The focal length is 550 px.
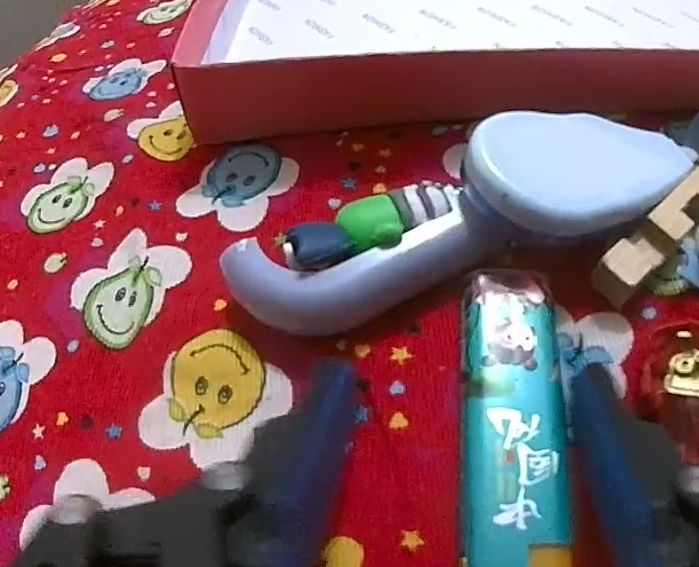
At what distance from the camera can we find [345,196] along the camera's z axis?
166 mm

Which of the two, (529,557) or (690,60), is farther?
(690,60)

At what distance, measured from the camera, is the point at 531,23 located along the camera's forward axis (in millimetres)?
214

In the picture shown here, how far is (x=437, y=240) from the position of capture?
13.3cm

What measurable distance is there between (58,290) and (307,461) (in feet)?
0.372

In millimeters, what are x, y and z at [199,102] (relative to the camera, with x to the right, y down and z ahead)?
(-52, -59, 172)

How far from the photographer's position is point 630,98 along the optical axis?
15.7 cm

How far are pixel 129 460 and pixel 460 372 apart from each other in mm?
86

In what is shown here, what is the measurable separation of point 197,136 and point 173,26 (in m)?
0.111

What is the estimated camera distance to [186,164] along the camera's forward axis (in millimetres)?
186

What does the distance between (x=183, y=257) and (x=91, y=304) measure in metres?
0.033

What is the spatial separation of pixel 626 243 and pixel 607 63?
0.210 ft

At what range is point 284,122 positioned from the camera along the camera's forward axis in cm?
17.9

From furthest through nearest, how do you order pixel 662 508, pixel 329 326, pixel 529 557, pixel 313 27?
pixel 313 27 > pixel 329 326 > pixel 529 557 > pixel 662 508

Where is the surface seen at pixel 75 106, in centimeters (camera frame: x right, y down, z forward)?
(-13.0, -7.6, 22.0)

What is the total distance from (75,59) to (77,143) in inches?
3.40

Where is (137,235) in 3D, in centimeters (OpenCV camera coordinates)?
(-7.0, -1.4, 16.8)

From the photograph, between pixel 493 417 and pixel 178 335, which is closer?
pixel 493 417

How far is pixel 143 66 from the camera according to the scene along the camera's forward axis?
0.233m

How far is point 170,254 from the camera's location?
161mm

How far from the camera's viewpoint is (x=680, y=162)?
0.139 m

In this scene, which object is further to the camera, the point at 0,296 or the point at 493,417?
the point at 0,296

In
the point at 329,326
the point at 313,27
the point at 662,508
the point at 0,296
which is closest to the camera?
the point at 662,508
